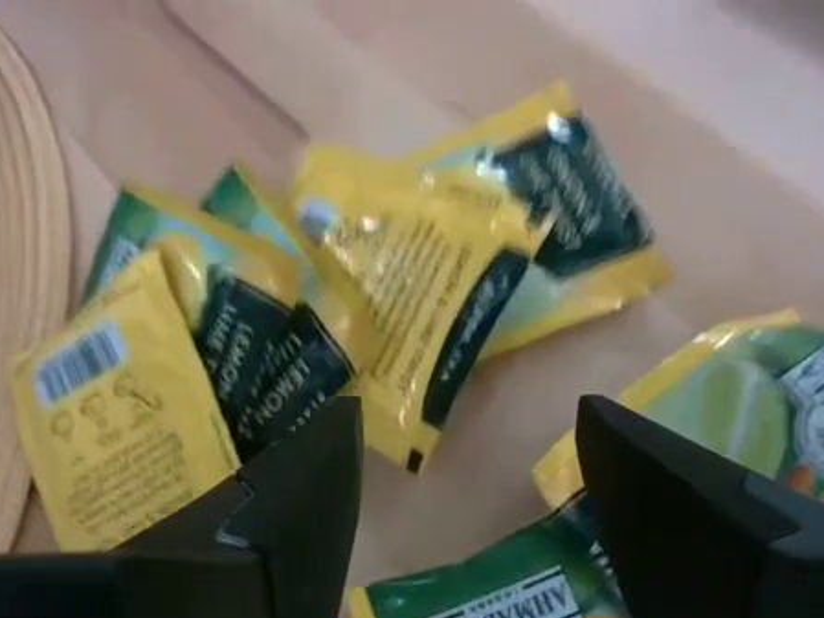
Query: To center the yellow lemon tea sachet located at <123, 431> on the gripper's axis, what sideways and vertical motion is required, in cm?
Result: 8.7 to the left; 2.2 down
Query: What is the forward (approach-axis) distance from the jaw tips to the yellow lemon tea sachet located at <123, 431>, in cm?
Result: 3.6
